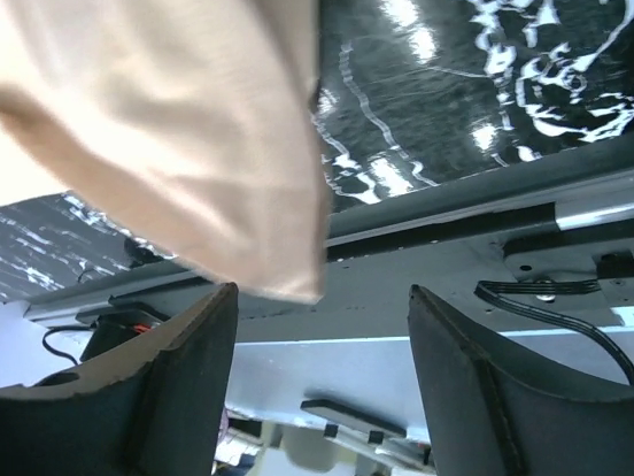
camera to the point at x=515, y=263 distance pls 24.7 centimeters.
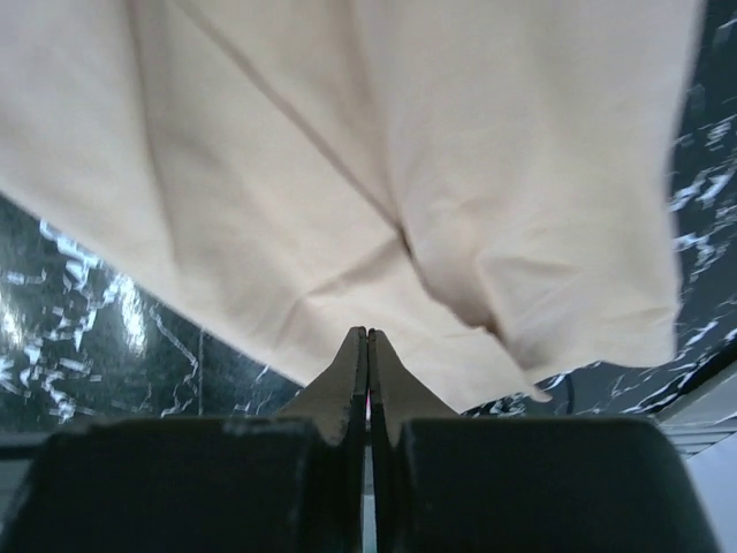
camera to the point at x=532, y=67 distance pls 16.9 centimeters.
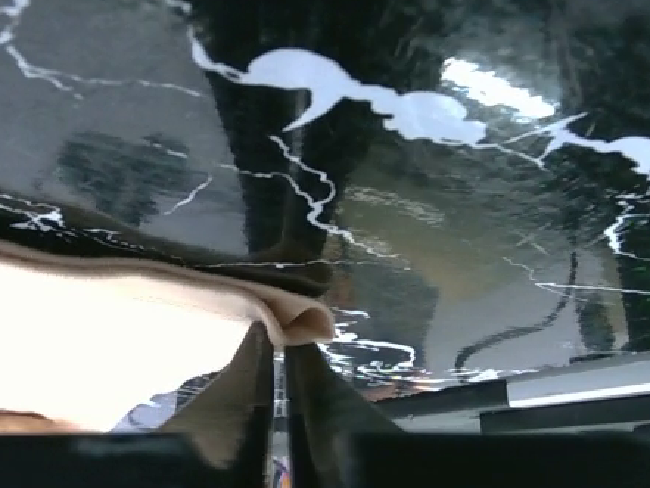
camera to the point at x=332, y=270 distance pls 11.1 centimeters.
